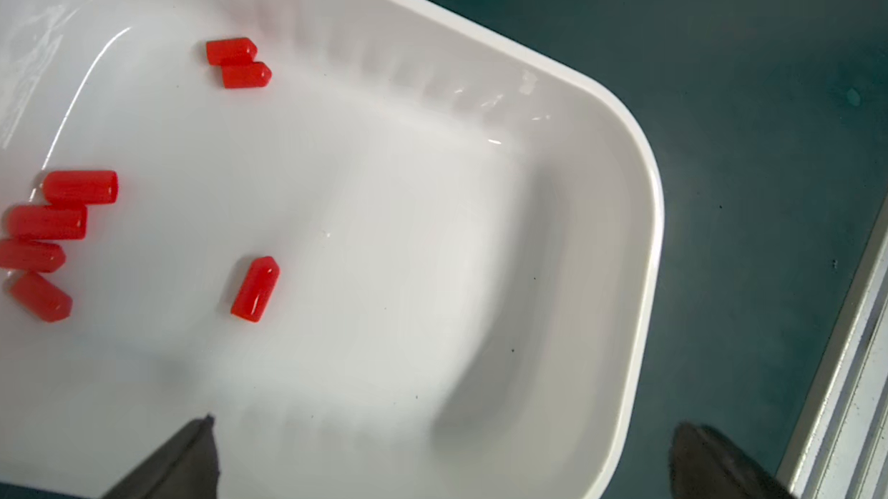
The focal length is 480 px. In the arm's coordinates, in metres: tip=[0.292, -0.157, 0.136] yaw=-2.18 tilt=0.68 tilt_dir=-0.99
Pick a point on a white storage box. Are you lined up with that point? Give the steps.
White storage box: at (438, 177)
Going straight down, the gripper lands at: (373, 351)
Gap right in the image ~ 0.028 m
Gap up in the image ~ 0.073 m
Image right, in the arm's axes = (cos(yaw), sin(yaw)) = (cos(-2.18), sin(-2.18)) = (-0.572, -0.820)
Image up, in the arm's axes = (-sin(yaw), cos(yaw)) = (0.820, -0.572)
Move = gap right * image right + gap up * image up = 0.028 * (-0.572, -0.820) + 0.073 * (0.820, -0.572) = (0.044, -0.065) m
New position = tip + move = (0.292, -0.157) + (0.044, -0.065) = (0.336, -0.222) m
Length of the move = sqrt(0.044**2 + (-0.065)**2) = 0.078 m
Lined up (within 0.02 m)? 0.078 >= 0.02, so no
